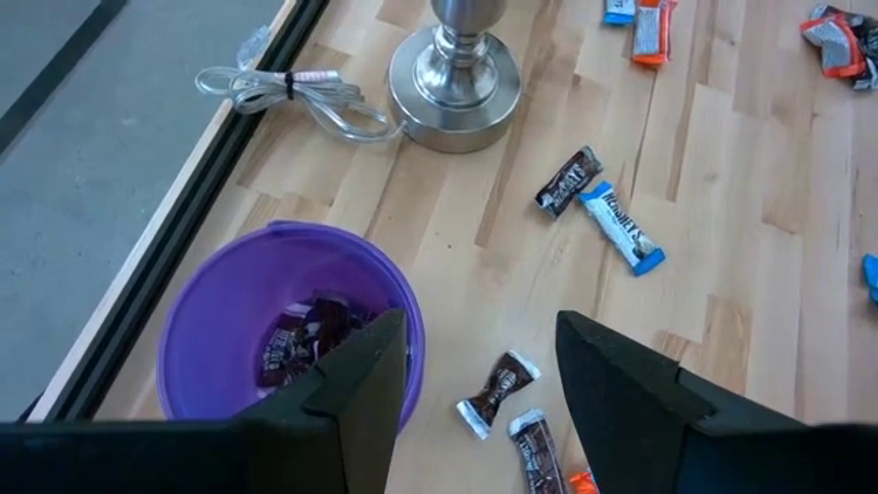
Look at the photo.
How far does the TCP still need to travel forward to reach the level of the dark shiny wrapper at (583, 166)?
a. 20.7 centimetres
b. 32.5 centimetres
b.

Robot self-check: advance 10 centimetres in gripper direction; still short of the purple basket at (294, 258)?
a. Yes
b. No
a.

Please report the left/right offset of the purple basket at (294, 258) from the gripper.
a. 11.2 centimetres to the left
b. 11.2 centimetres to the right
a.

